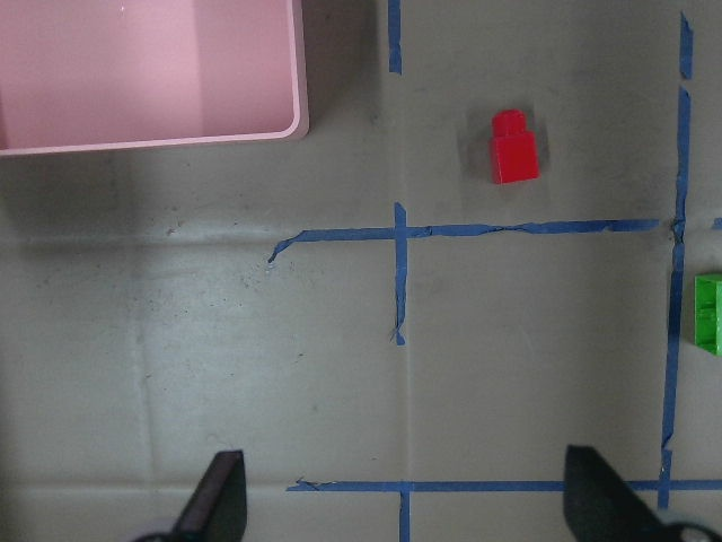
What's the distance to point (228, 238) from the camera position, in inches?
Approximately 18.5 inches
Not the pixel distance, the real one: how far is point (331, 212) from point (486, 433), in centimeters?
Approximately 24.7 centimeters
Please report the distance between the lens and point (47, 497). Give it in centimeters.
Approximately 52.1 centimeters
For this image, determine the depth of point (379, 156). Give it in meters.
Approximately 0.450 meters
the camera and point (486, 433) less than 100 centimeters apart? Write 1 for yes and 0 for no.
1
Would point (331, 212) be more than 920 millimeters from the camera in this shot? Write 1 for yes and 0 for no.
0
